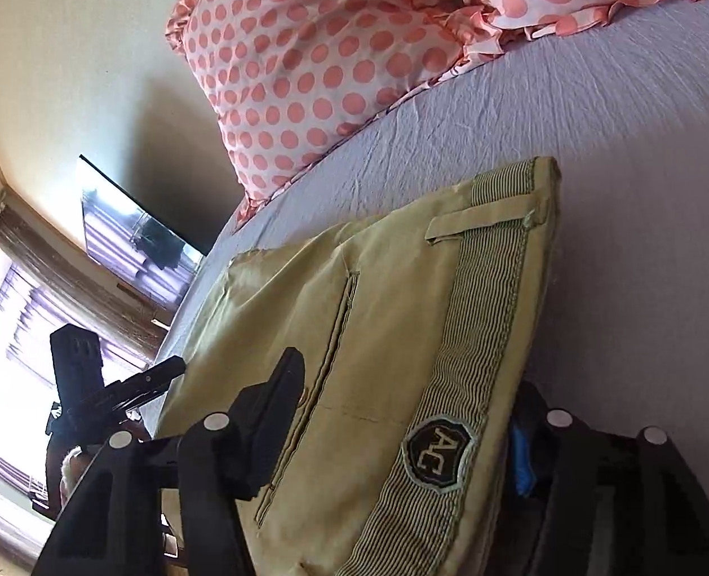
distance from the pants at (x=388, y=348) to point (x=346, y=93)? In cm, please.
About 33.6 cm, straight-line.
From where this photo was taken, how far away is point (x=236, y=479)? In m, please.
0.066 m, roughly.
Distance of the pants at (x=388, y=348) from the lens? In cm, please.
The depth is 12.2 cm.
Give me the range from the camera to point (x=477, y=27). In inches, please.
Close to 10.5 in.
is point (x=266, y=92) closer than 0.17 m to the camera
No.
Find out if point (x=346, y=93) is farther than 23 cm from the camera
Yes.
